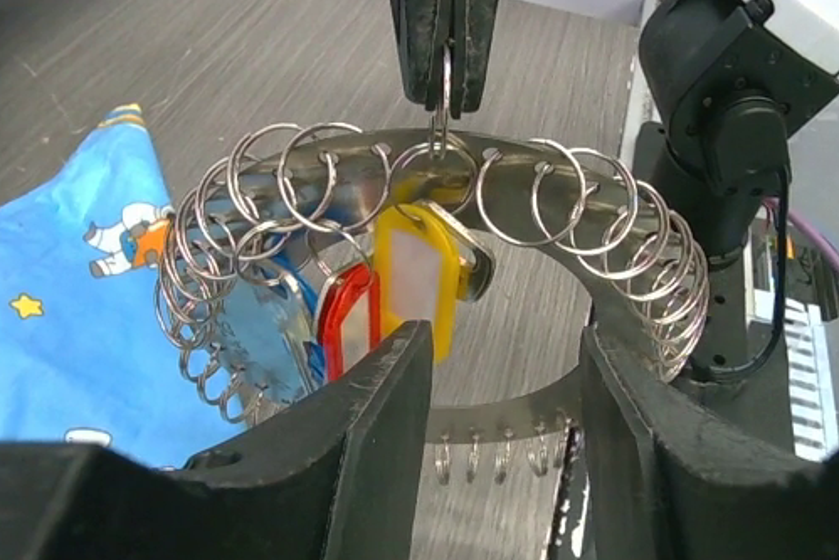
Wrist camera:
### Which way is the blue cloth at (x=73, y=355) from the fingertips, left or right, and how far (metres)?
0.182 metres to the left

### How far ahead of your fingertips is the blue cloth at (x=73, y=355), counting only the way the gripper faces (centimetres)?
6.0 centimetres

